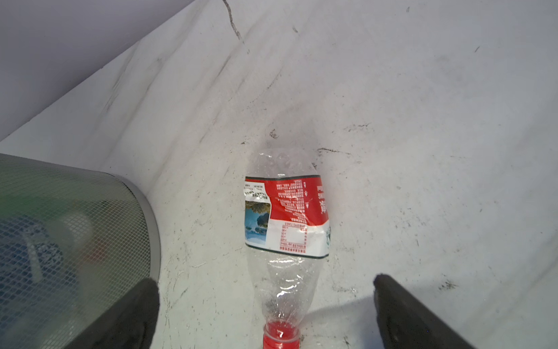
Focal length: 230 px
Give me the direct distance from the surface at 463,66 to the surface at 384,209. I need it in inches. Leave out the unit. 5.7
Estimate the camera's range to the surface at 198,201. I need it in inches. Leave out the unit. 10.7
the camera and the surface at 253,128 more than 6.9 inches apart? Yep.
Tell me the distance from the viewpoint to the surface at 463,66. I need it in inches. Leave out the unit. 8.7
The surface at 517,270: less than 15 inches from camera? Yep.
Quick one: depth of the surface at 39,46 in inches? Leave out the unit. 11.4
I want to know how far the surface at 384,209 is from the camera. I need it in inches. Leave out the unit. 8.9
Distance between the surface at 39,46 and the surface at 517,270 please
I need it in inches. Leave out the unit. 23.3
